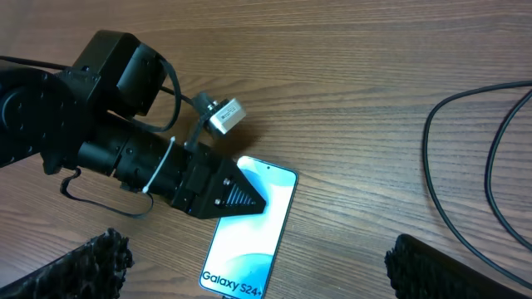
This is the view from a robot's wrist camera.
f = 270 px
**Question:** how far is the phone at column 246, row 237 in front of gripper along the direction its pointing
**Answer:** 176 millimetres

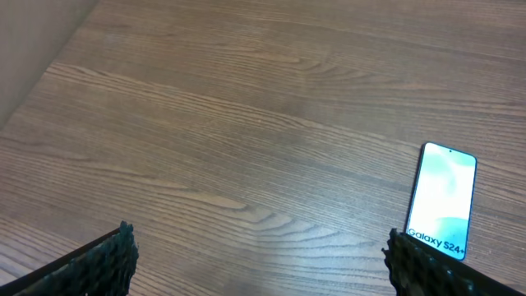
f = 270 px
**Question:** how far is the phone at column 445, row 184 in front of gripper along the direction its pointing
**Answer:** 247 millimetres

